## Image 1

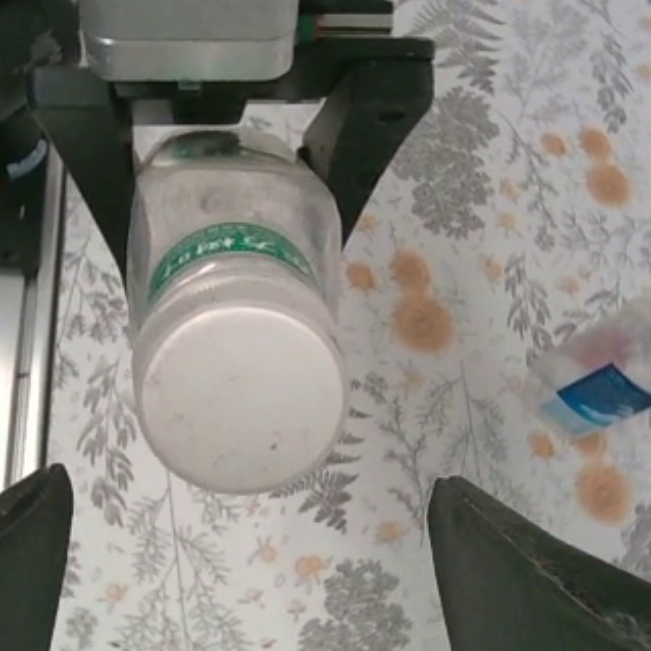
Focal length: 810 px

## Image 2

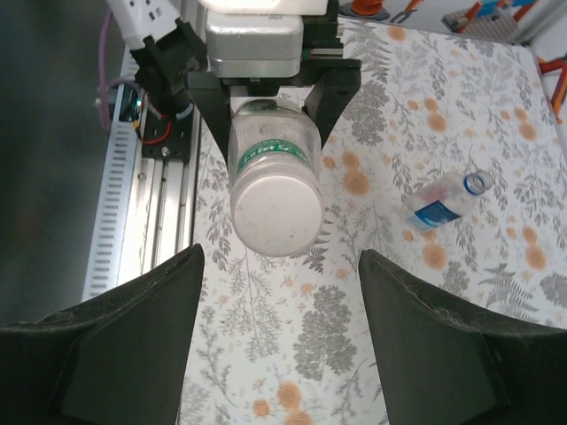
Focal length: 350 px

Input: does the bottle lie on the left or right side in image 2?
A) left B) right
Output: B) right
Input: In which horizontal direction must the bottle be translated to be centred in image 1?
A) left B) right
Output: A) left
